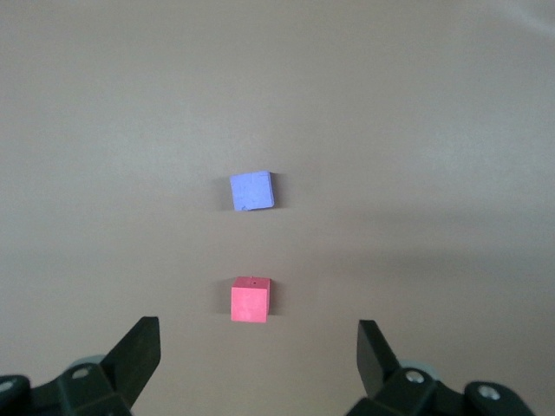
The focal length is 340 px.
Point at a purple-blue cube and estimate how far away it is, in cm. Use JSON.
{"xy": [251, 191], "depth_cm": 54.2}
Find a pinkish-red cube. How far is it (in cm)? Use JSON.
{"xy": [250, 300], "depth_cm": 56.1}
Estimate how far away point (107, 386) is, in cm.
10.0
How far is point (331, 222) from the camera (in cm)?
60.1
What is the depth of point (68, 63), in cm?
59.4
